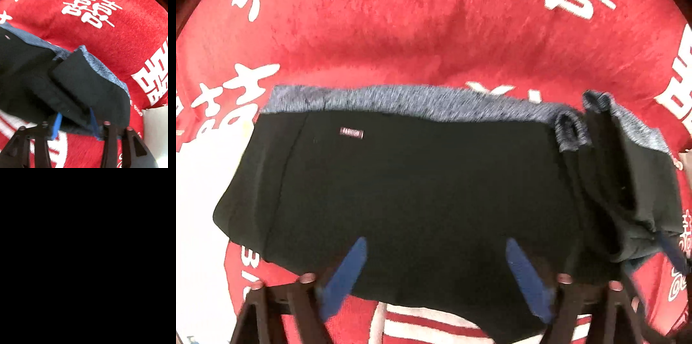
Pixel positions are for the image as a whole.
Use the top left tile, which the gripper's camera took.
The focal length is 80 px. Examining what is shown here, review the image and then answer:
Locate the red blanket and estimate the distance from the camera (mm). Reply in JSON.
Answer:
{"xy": [123, 38], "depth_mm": 193}

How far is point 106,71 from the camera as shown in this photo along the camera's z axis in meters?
0.182

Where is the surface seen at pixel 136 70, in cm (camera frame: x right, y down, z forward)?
(19.8, -5.4, 25.0)

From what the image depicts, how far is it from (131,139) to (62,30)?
30.6 cm

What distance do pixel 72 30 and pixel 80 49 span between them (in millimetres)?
115

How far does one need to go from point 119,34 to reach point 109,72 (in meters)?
0.130

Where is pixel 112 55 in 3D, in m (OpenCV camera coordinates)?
(0.099, -0.094, 0.242)

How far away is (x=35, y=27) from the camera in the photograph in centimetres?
20.5

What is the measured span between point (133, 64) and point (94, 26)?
0.180 metres

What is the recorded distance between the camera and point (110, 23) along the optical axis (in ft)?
0.563

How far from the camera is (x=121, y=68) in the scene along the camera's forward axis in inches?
10.50

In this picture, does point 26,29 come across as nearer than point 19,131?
No

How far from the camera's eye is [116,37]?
0.197m

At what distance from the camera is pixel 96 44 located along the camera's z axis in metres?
0.232

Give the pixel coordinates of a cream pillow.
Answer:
[161,123]

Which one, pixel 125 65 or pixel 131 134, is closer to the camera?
pixel 131 134

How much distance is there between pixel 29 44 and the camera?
15.5cm

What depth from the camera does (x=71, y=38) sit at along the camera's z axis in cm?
23.2

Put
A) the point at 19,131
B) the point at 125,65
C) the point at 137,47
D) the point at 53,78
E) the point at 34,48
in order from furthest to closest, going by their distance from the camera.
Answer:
the point at 125,65
the point at 137,47
the point at 34,48
the point at 53,78
the point at 19,131
